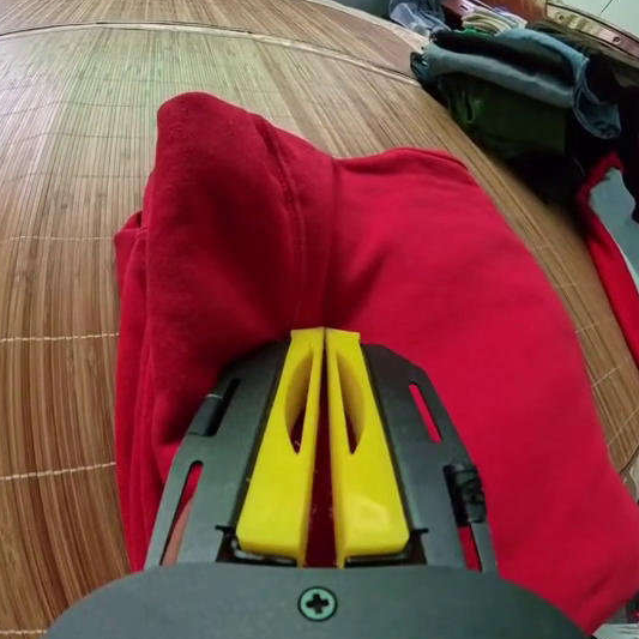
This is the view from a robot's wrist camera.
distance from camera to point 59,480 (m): 0.125
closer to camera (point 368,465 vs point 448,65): point 368,465
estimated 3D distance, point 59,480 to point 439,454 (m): 0.171
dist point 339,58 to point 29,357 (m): 0.743
